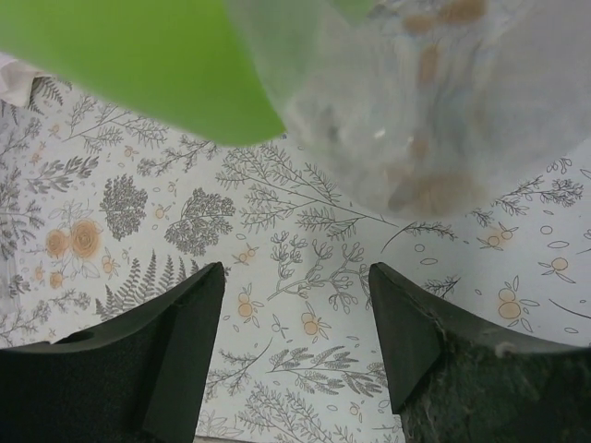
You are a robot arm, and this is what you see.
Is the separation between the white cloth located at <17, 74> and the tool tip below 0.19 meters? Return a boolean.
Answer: false
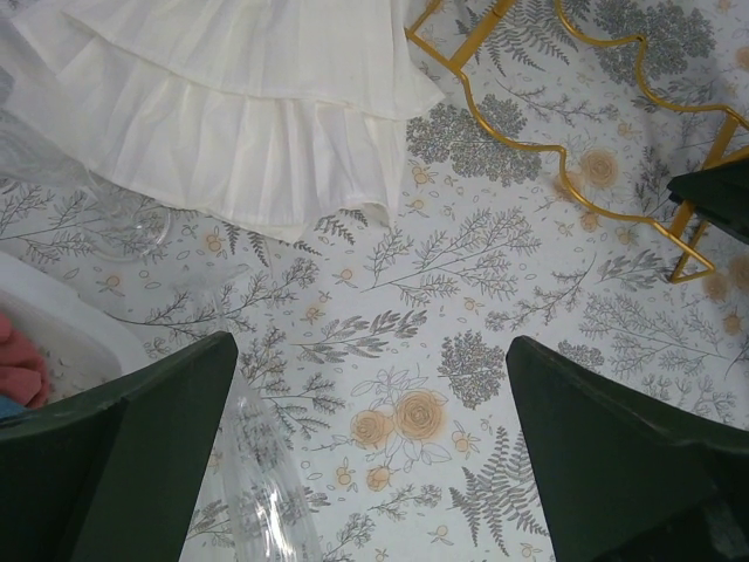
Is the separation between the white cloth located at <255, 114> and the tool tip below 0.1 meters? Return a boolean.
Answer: false
